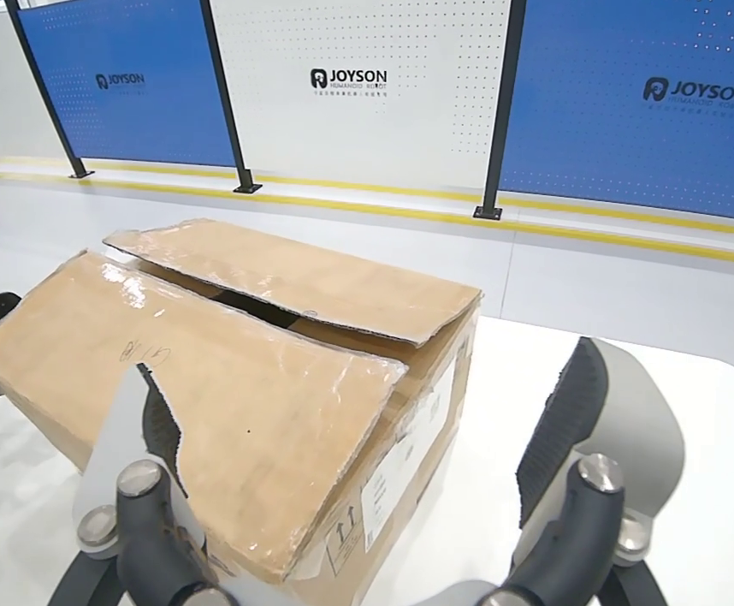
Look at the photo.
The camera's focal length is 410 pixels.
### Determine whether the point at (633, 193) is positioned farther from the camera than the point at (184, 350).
yes

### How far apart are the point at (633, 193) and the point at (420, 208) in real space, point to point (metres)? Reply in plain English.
The direct distance between the point at (633, 193) and the point at (420, 208) works out to 1.05 meters.

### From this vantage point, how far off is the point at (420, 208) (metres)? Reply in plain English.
From the lens, the point at (420, 208) is about 2.24 meters away.

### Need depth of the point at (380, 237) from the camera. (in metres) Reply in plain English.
The picture puts the point at (380, 237) at a depth of 2.06 meters.

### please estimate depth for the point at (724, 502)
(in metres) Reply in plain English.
As far as I can tell, the point at (724, 502) is 0.34 meters from the camera.

